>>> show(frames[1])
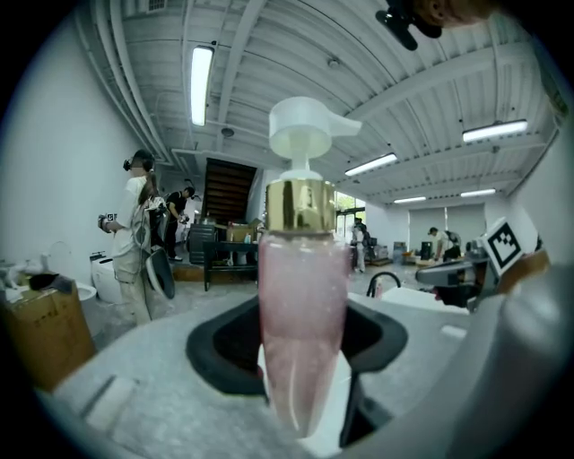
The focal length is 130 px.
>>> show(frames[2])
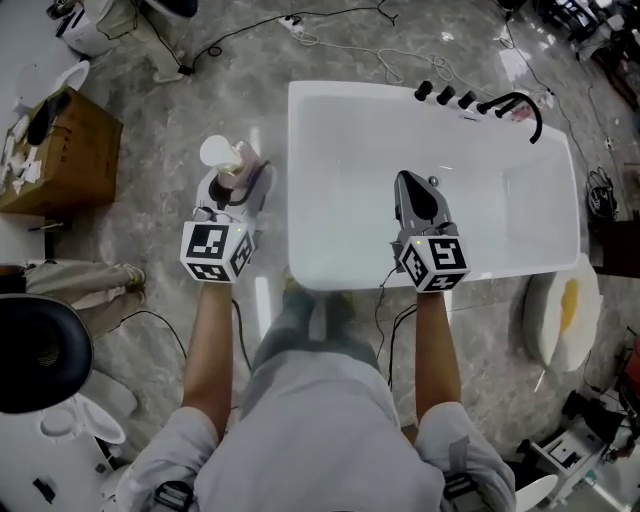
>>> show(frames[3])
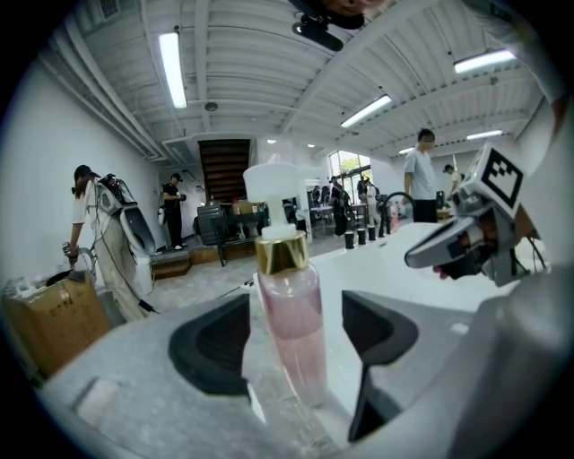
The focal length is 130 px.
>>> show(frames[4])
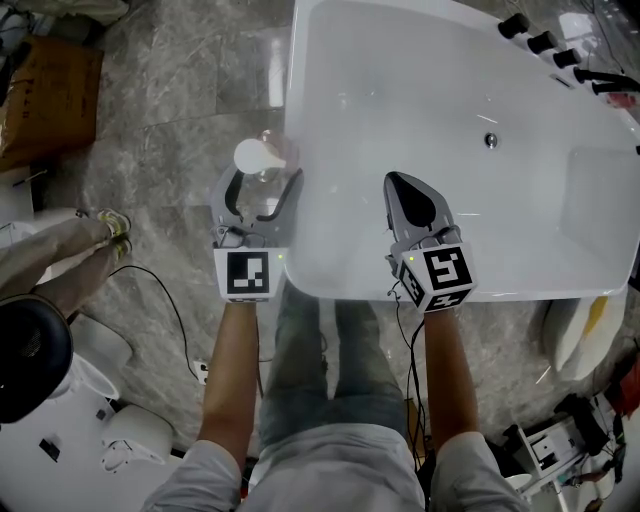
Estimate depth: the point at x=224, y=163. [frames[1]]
2.84 metres.
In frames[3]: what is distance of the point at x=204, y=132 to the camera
2.07 metres.
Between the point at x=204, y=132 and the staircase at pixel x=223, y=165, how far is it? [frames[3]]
1.11 metres.
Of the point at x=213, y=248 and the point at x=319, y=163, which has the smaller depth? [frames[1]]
The point at x=213, y=248.
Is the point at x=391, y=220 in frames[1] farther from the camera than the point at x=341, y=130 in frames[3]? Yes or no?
Yes.
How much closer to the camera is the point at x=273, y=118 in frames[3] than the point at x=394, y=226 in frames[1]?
2.92 metres.
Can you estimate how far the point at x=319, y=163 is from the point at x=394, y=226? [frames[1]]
4.79 metres.
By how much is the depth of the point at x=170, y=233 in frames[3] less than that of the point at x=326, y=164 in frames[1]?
0.80 metres.
